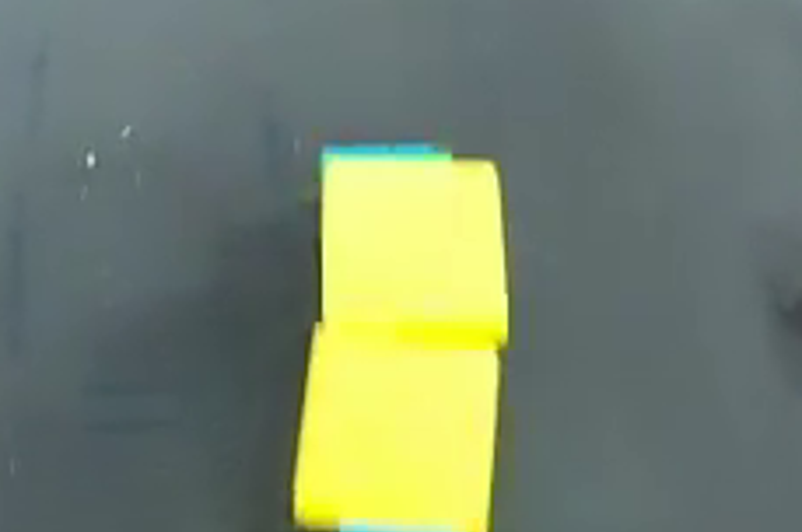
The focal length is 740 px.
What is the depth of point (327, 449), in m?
0.115
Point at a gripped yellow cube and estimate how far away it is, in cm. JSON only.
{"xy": [415, 225], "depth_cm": 12.4}
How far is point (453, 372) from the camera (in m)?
0.119
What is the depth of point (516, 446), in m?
0.206
